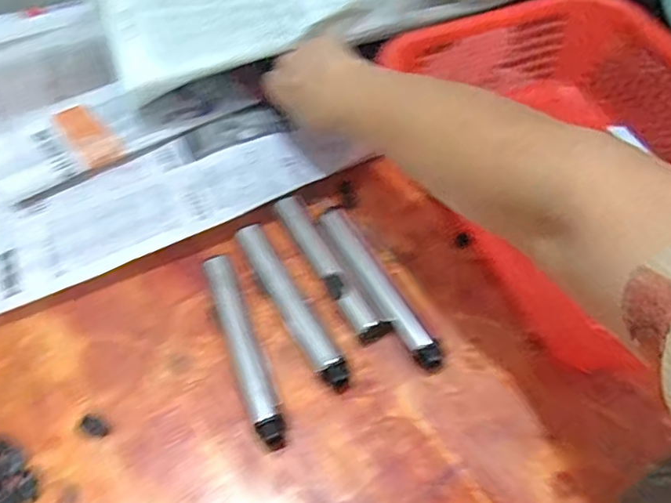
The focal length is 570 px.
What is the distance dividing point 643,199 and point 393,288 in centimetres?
22.8

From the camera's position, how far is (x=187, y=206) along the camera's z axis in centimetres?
49.1

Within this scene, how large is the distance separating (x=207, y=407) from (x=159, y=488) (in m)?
0.061

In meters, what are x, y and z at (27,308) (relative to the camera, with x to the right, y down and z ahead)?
(-0.246, 0.045, 0.445)

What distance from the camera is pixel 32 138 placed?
1.758 ft

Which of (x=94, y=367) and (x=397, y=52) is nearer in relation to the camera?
(x=94, y=367)

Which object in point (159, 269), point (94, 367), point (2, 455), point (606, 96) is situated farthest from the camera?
point (606, 96)

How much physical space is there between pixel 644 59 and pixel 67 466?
578mm

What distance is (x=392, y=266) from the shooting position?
476mm

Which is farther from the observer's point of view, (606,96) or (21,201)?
(606,96)

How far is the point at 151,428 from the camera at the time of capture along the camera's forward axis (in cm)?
40.2

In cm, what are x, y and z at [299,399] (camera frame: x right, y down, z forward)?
(-2.7, 10.7, 41.6)

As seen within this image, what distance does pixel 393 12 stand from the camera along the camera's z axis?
56.6 cm

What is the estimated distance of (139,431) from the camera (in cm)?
40.0

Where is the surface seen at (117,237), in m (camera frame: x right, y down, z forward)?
(-0.183, -0.012, 0.474)

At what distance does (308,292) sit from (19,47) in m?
0.348

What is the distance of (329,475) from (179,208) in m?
0.251

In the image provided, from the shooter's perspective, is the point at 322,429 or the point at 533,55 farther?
the point at 533,55

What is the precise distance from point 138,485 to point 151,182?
25.6 cm

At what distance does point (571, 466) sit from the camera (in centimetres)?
39.8

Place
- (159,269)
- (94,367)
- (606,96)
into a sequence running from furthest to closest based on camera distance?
1. (606,96)
2. (159,269)
3. (94,367)

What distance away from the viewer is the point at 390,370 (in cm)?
42.9

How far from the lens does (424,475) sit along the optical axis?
39.0 cm
